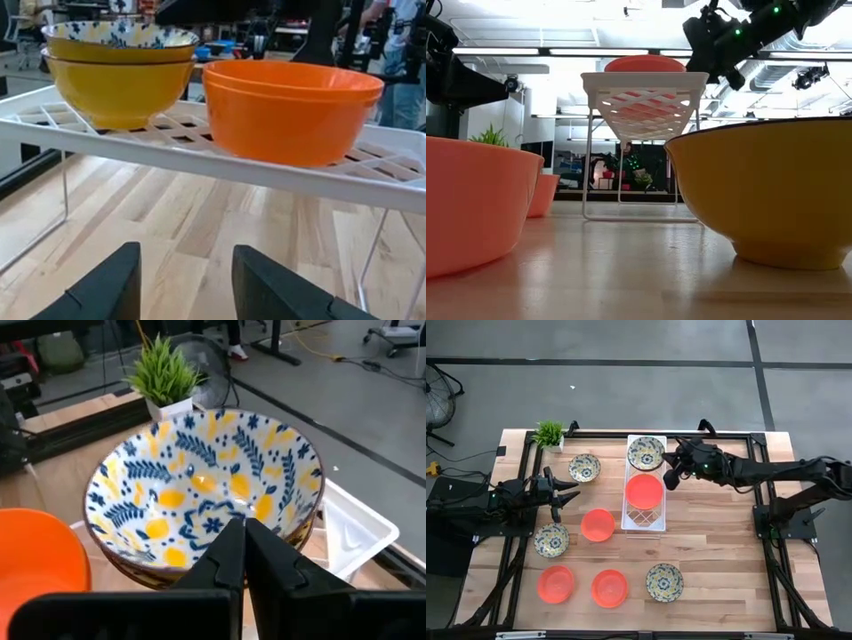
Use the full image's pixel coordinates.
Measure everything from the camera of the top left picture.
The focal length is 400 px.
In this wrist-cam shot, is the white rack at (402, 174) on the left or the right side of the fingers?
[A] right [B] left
A
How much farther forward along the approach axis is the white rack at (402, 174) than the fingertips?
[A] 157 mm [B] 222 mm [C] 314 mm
A
